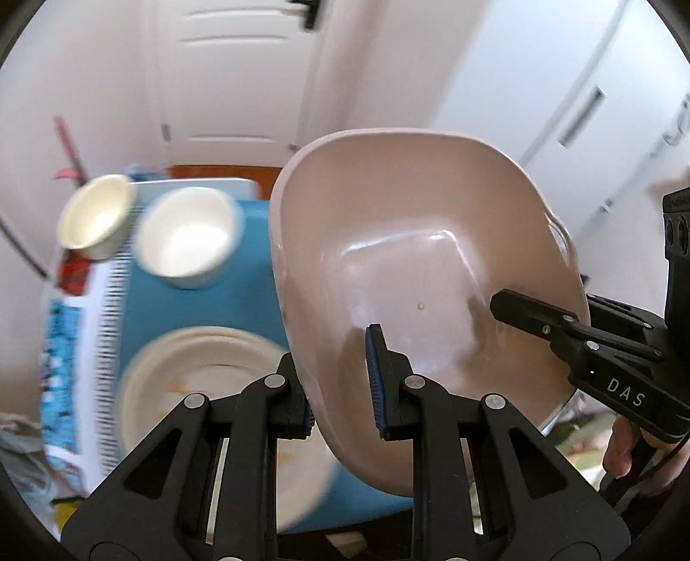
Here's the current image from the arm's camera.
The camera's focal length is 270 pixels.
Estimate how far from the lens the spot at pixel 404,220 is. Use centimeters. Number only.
17.3
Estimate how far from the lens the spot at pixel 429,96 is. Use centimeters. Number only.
41.6
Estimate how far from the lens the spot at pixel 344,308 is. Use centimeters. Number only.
15.4
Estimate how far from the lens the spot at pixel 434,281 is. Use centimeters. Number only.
17.1
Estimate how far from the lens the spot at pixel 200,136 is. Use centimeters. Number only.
112.3
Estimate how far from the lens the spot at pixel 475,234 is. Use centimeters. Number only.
17.7
